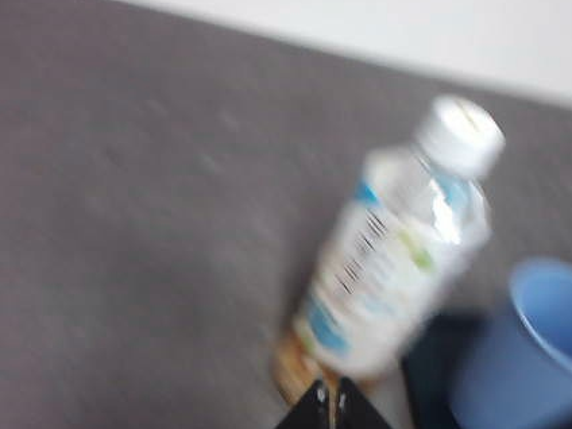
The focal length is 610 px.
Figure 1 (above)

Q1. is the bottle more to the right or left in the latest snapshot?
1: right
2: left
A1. 1

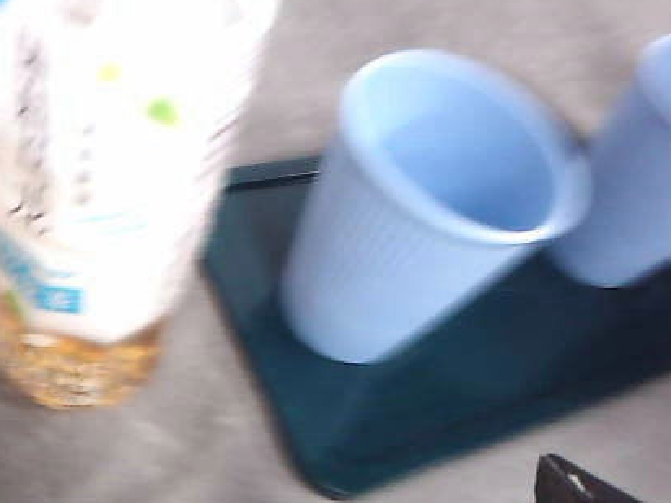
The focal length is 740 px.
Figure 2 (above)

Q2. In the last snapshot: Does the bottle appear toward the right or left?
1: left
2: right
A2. 1

